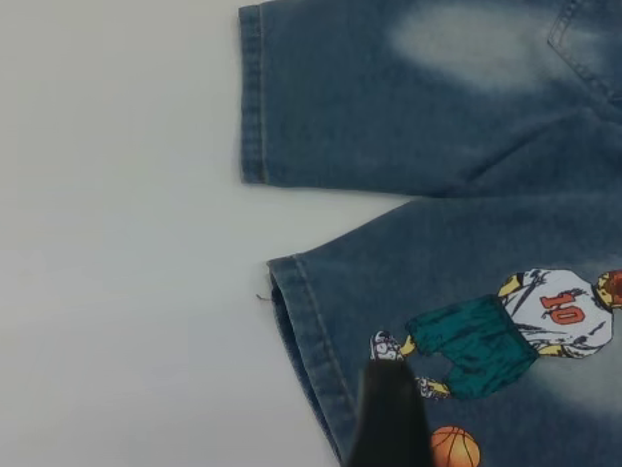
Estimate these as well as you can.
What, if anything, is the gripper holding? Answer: The gripper is not visibly holding anything, although its dark, blurred tip appears in front of the lower leg of the garment.
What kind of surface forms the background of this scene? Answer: The background is a plain, flat, whitish surface.
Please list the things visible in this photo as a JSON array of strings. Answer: ["blue denim garment with two legs", "printed basketball player", "printed basketball", "pale flat surface", "dark blurred gripper finger"]
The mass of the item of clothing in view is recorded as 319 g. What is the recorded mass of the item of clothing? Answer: The recorded mass of the item of clothing is 319 g.
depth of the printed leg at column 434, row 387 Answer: Depth: 46.1 cm.
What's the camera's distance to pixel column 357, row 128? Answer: Estimated at 57.6 cm.
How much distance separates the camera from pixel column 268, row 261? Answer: Roughly 50.6 cm from the viewpoint.
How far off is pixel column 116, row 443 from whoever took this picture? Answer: Roughly 43.9 cm.
